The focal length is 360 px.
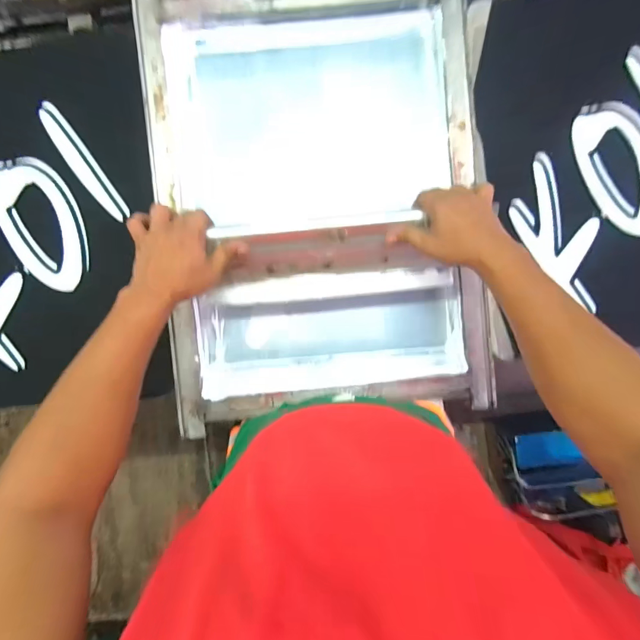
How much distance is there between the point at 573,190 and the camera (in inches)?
22.61

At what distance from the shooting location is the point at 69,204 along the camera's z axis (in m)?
0.551

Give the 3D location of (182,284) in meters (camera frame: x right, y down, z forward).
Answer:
(-0.160, -0.042, 0.416)

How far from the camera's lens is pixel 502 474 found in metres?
1.444

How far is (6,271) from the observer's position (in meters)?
0.561

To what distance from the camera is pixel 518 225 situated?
579 millimetres

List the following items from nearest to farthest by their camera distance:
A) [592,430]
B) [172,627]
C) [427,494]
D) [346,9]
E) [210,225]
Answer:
1. [172,627]
2. [427,494]
3. [592,430]
4. [210,225]
5. [346,9]

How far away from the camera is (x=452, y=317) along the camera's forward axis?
0.585 meters

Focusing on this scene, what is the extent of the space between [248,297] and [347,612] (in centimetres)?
40.0

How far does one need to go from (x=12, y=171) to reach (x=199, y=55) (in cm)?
34.3

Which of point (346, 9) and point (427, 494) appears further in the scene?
point (346, 9)

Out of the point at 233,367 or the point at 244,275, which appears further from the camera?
the point at 233,367

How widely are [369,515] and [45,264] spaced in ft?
1.972

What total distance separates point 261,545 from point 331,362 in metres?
0.348

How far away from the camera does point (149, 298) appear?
395 millimetres

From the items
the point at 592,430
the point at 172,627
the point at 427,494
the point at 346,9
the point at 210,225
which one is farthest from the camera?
the point at 346,9

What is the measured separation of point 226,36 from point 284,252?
34.9cm

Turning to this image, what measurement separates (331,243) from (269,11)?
0.370 metres

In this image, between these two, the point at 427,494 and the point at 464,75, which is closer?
the point at 427,494

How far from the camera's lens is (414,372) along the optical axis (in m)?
0.597

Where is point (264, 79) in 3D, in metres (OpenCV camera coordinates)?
(-0.087, -0.375, 0.550)

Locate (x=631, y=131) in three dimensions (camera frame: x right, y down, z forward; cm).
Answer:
(48.7, -29.6, 57.6)

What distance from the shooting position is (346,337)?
585 mm
